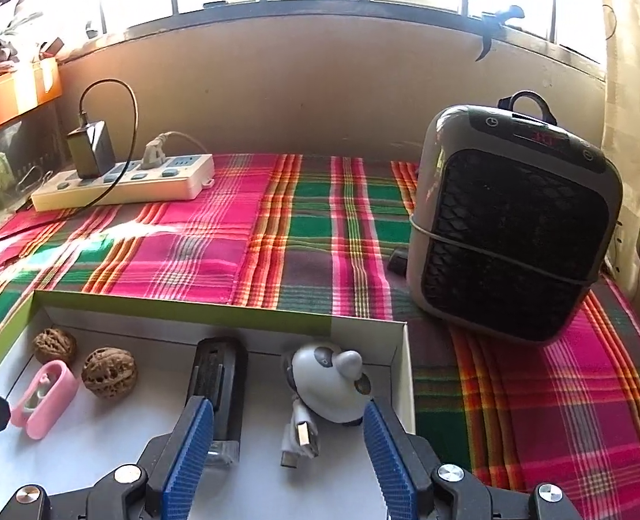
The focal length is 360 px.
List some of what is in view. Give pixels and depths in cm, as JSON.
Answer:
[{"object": "grey-white panda gadget", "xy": [328, 383], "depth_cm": 15.4}, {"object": "grey heater", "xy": [512, 222], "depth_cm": 16.2}]

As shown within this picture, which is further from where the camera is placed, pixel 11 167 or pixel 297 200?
pixel 11 167

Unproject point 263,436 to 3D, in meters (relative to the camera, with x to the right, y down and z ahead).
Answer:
(-0.026, 0.083, 0.153)

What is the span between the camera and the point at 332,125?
1.621 feet

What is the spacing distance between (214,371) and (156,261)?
146mm

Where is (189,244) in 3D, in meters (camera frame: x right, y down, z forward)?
(-0.105, -0.014, 0.277)

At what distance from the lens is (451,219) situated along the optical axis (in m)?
0.18

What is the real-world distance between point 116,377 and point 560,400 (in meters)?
0.26

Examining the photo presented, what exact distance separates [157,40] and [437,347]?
56.0 centimetres

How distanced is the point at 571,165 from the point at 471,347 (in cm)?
12.4

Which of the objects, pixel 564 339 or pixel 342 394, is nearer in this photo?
pixel 342 394

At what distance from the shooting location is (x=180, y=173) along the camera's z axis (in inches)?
13.89

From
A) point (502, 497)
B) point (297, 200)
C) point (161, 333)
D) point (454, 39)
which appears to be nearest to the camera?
point (502, 497)

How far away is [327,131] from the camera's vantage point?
0.50 meters

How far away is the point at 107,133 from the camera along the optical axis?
37.0 cm

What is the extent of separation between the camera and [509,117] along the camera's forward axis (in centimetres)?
15.1

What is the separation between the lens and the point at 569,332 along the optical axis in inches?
8.56

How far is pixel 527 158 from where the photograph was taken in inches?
5.72
